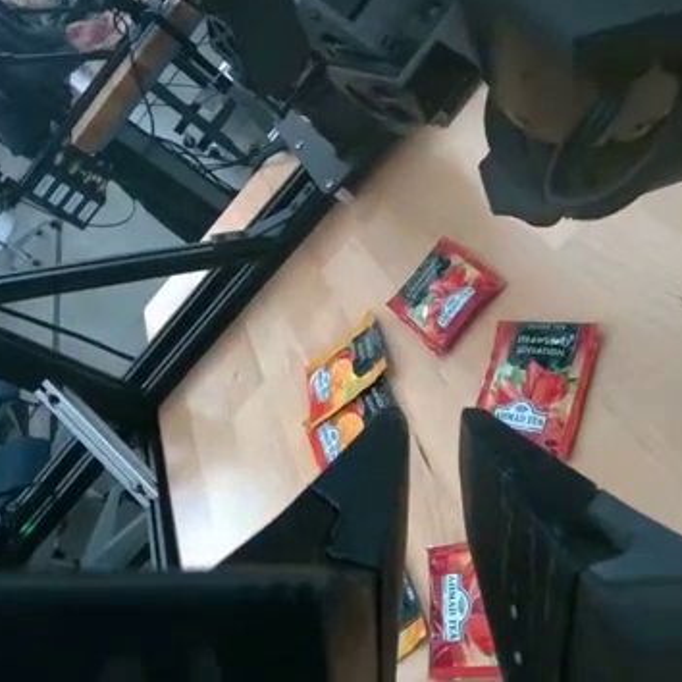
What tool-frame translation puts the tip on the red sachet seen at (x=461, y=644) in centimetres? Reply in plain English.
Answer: It's 2.7 centimeters right, 19.8 centimeters down and 13.9 centimeters forward.
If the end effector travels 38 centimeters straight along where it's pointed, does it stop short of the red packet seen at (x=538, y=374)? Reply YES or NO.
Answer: NO
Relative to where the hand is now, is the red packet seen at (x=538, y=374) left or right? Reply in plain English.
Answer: Should be right.
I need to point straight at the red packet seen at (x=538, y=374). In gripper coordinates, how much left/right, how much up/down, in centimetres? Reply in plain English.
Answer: Aligning the claw with the red packet seen at (x=538, y=374) in the end effector's frame takes 7.3 centimeters right and 8.8 centimeters down.
